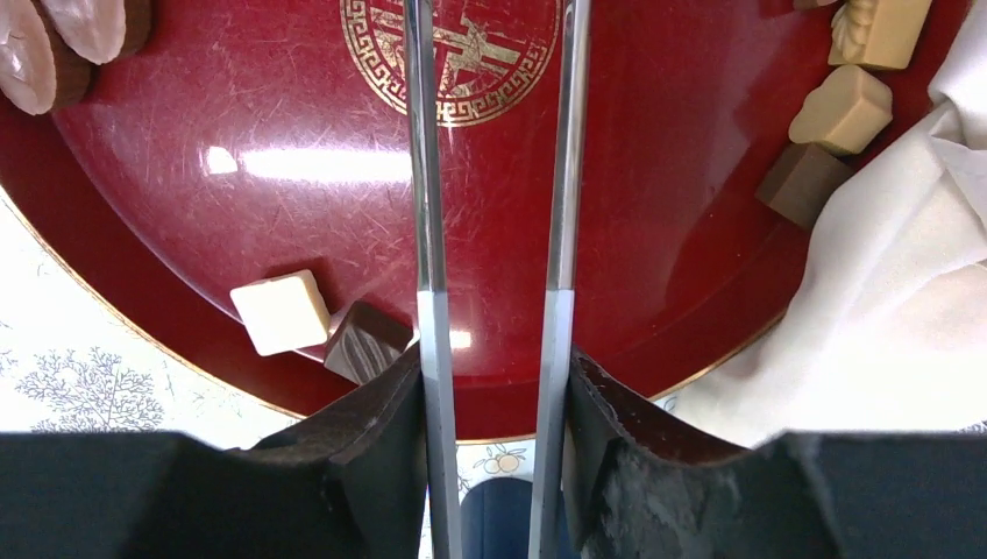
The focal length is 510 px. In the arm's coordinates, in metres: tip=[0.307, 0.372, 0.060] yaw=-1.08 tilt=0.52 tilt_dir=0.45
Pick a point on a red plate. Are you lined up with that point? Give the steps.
Red plate: pixel (234, 134)
Spot straight below the gripper: (493, 289)
Gap right in the image ≈ -0.089 m
Gap up in the image ≈ 0.058 m
Image right, in the arm's axes = (cos(yaw), sin(yaw)) = (cos(-1.08), sin(-1.08)) = (0.471, -0.882)
Image up, in the arm's axes = (-sin(yaw), cos(yaw)) = (0.882, 0.471)
Move = gap right * image right + gap up * image up = -0.089 * (0.471, -0.882) + 0.058 * (0.882, 0.471) = (0.009, 0.106) m
New position = tip + move = (0.307, 0.372) + (0.009, 0.106) = (0.316, 0.478) m
Length of the move = sqrt(0.009^2 + 0.106^2) = 0.106 m
Lined up (within 0.02 m)? 0.106 >= 0.02, so no
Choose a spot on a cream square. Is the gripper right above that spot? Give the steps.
Cream square: pixel (278, 303)
Spot straight below the gripper: (493, 289)
Gap right in the image ≈ -0.076 m
Gap up in the image ≈ 0.001 m
Image right, in the arm's axes = (cos(yaw), sin(yaw)) = (cos(-1.08), sin(-1.08)) = (0.471, -0.882)
Image up, in the arm's axes = (-sin(yaw), cos(yaw)) = (0.882, 0.471)
Move = gap right * image right + gap up * image up = -0.076 * (0.471, -0.882) + 0.001 * (0.882, 0.471) = (-0.035, 0.068) m
New position = tip + move = (0.307, 0.372) + (-0.035, 0.068) = (0.272, 0.440) m
Length of the move = sqrt((-0.035)^2 + 0.068^2) = 0.076 m
Lined up (within 0.02 m)? 0.076 >= 0.02, so no
